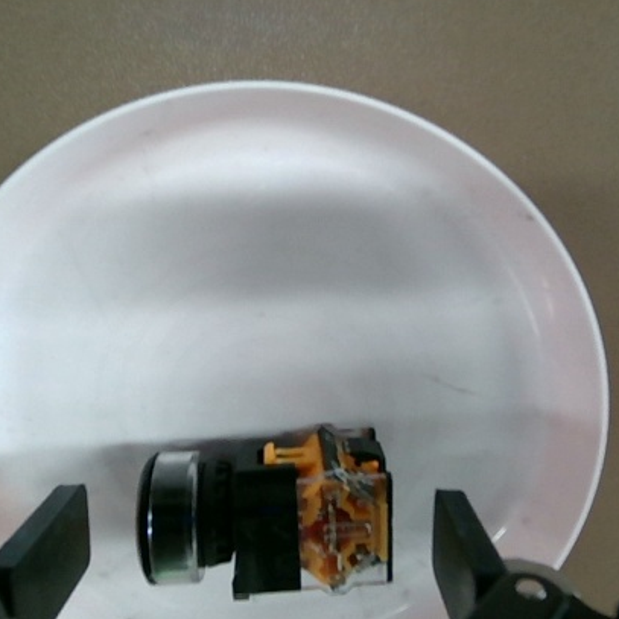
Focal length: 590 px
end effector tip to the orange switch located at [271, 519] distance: 0.012 m
